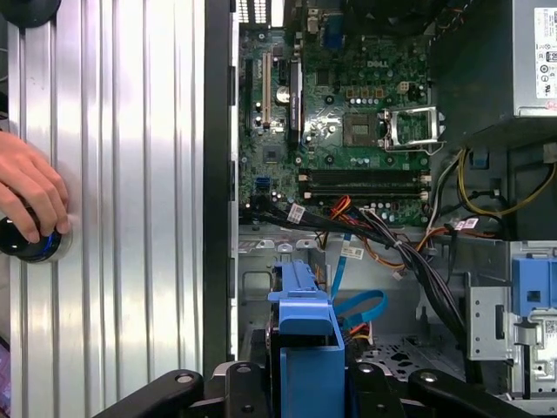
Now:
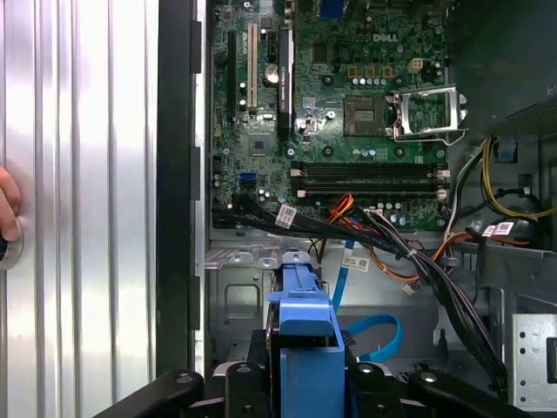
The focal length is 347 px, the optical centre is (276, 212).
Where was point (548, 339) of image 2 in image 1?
[497, 306]
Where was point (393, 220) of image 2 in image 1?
[384, 217]
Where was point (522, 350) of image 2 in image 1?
[477, 314]
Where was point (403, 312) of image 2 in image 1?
[392, 294]
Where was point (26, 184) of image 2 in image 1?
[74, 185]
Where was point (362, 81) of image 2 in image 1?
[358, 101]
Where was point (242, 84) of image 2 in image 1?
[258, 104]
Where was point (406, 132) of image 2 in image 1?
[395, 144]
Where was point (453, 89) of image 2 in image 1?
[434, 108]
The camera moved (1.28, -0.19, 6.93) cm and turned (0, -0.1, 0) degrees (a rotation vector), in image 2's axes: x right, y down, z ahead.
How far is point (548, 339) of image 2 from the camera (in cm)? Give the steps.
Same point in image 1: (497, 306)
Lens distortion: small
Corrected for the turn = (497, 306) rotated by (0, 0.1, 0) degrees = (498, 306)
Parallax in x = 498 − 548 = -50 px
Pixels from centre = 498 − 276 = 222 px
Depth = (focal length × move right − pixels from centre × move ahead) / parallax = (347 × 1.28 − 222 × 6.93) / (-50) = (444.16 − 1538.46) / (-50) = -1094.3 / (-50) = 21.9 cm
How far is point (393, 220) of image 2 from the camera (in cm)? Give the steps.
Same point in image 1: (384, 217)
Lens distortion: small
Corrected for the turn = (384, 217) rotated by (0, 0.1, 0) degrees = (385, 217)
Parallax in x = 385 − 393 = -8 px, too small to triangulate
Depth ≈ 35.3 cm
